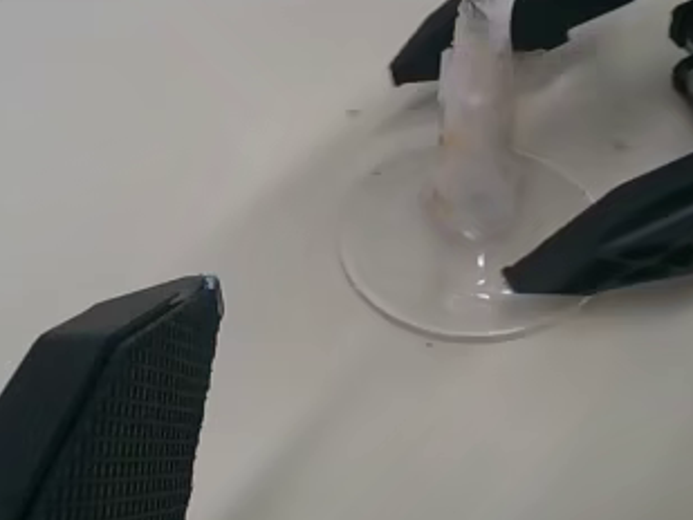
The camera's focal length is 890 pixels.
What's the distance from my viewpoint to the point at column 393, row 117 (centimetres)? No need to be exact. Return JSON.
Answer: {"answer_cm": 26}
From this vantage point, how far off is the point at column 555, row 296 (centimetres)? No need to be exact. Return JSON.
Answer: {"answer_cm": 21}
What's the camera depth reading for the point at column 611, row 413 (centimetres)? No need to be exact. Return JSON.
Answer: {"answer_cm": 19}
